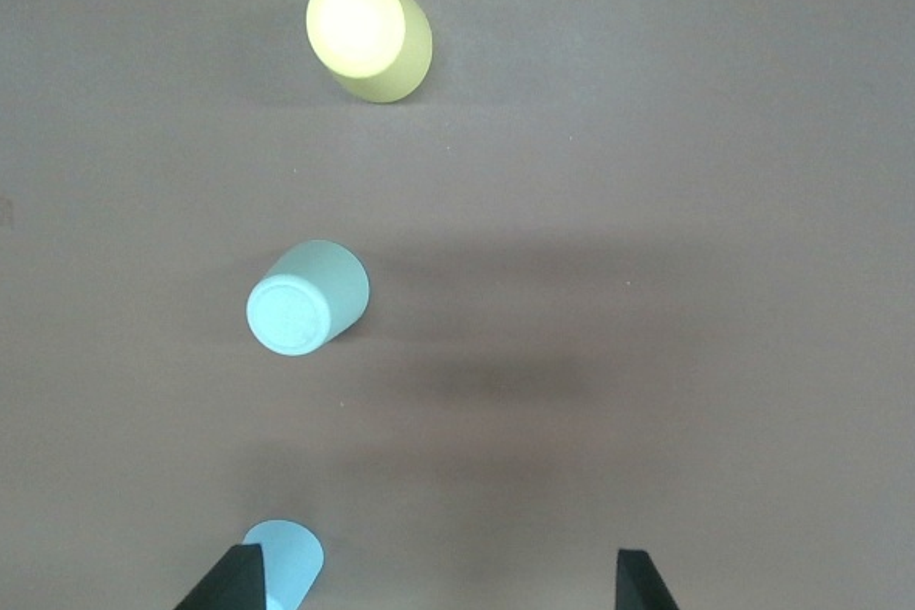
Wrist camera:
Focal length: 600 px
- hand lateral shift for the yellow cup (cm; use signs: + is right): -5.3
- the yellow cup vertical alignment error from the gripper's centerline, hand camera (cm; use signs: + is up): 21.5
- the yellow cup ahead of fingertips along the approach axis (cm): 20.0
